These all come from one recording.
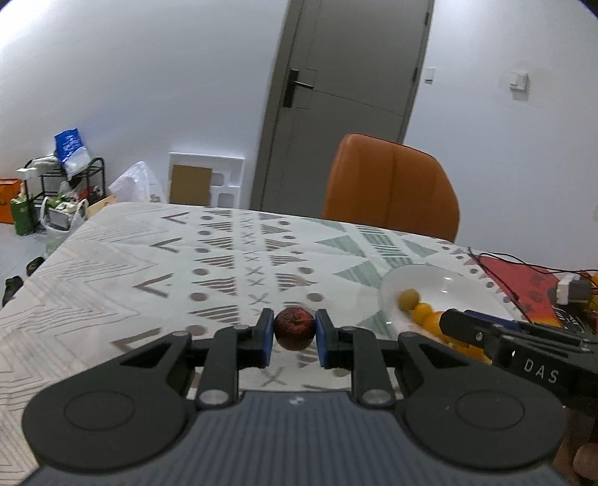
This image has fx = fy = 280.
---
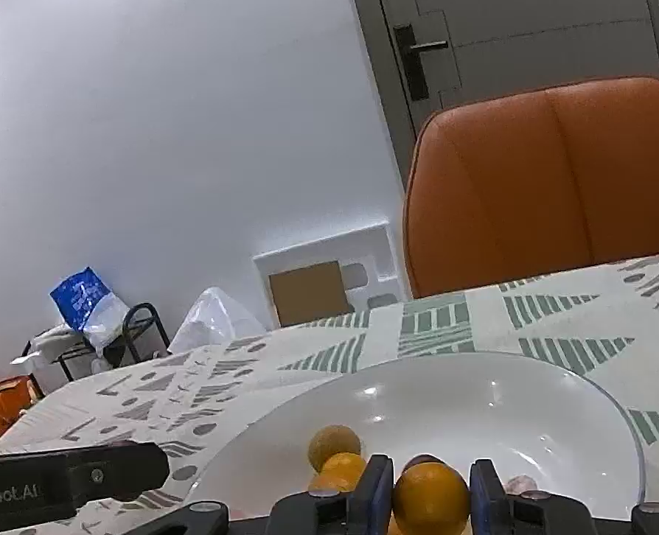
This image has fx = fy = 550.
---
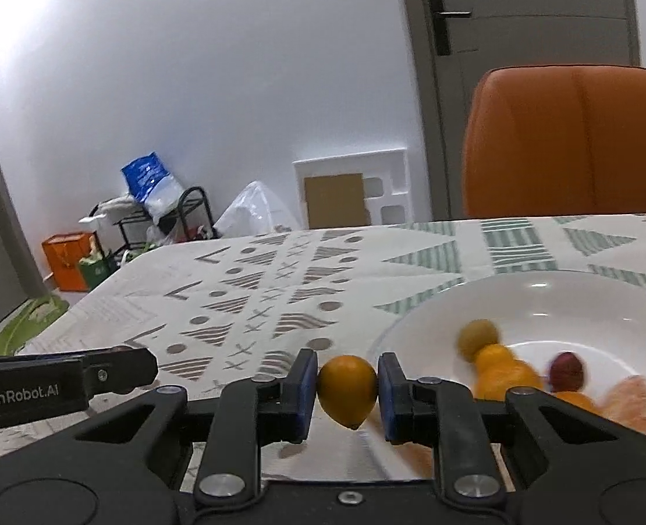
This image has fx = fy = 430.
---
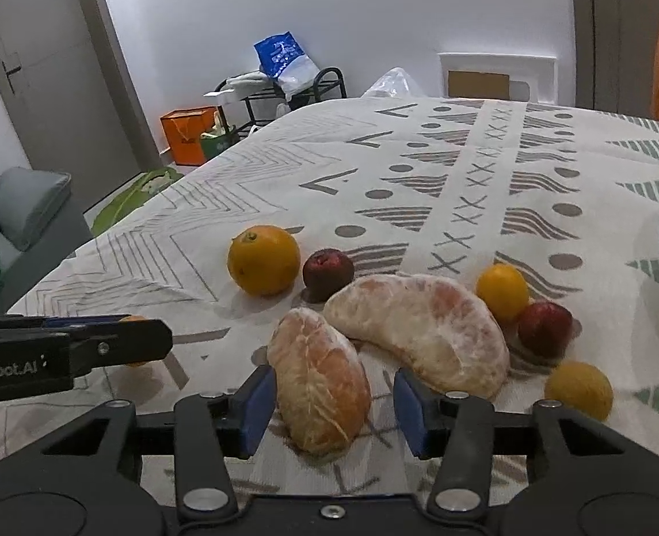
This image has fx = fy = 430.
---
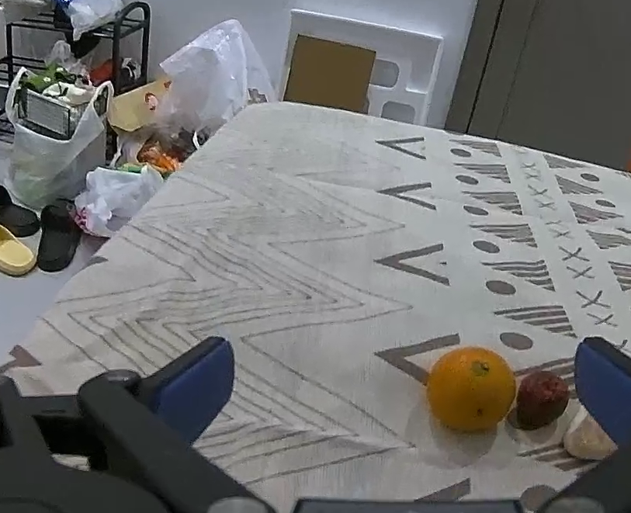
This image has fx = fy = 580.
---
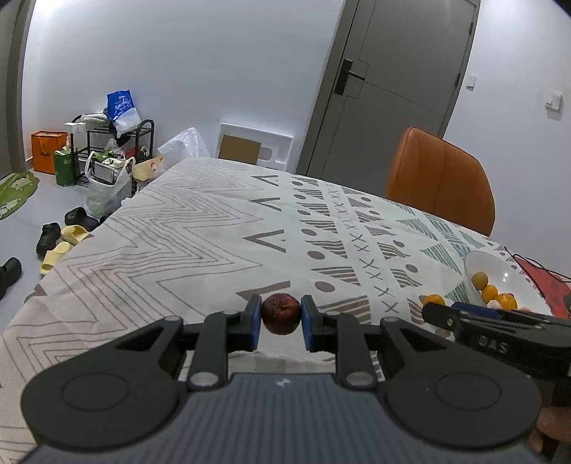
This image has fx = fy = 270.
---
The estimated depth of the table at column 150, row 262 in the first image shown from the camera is 30cm.
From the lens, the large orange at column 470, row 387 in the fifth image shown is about 23cm away.
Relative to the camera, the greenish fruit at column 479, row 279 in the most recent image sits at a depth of 28cm.
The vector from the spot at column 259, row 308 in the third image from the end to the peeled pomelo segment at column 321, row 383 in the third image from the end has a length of 10cm.
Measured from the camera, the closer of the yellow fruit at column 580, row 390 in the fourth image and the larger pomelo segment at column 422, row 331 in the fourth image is the yellow fruit.
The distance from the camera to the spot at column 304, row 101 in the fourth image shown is 184cm.
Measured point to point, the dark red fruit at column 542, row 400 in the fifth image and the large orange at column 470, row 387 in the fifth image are 4cm apart.
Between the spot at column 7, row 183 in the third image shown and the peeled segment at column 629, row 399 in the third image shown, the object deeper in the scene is the spot at column 7, row 183 in the third image shown.
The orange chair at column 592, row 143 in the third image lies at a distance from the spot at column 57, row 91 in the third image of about 244cm.
